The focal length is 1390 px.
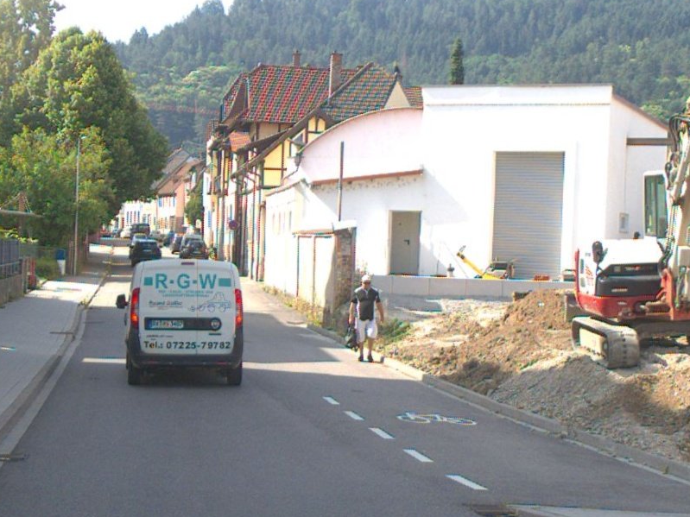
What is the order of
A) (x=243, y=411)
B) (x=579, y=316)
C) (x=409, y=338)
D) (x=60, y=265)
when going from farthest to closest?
(x=60, y=265) → (x=409, y=338) → (x=579, y=316) → (x=243, y=411)

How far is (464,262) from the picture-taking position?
4599cm

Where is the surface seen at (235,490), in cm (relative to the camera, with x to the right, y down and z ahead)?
(-83, 169, 1053)

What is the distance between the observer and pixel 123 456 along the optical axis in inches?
499

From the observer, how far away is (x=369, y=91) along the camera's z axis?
72545 millimetres

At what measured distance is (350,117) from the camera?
60026mm

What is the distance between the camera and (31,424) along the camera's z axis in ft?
50.1

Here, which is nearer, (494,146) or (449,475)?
(449,475)

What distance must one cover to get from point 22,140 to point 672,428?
64468mm

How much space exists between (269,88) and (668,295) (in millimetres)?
58328

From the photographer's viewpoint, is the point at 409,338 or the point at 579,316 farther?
the point at 409,338

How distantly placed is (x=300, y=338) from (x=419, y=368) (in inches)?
363

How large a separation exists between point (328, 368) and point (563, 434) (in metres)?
9.96

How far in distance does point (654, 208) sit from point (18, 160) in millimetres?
59773

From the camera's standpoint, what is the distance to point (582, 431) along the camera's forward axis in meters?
16.2

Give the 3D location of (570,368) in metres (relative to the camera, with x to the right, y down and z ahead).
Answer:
(3.11, 1.44, 19.49)

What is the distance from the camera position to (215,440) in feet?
46.4

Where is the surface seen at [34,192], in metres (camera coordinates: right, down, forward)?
(-14.99, -3.09, 66.70)

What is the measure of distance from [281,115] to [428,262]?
30.0 metres

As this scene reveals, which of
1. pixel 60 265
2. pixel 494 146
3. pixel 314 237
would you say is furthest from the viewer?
pixel 60 265

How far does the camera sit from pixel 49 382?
20908 millimetres

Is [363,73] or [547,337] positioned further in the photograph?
[363,73]

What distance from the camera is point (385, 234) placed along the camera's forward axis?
46990 millimetres
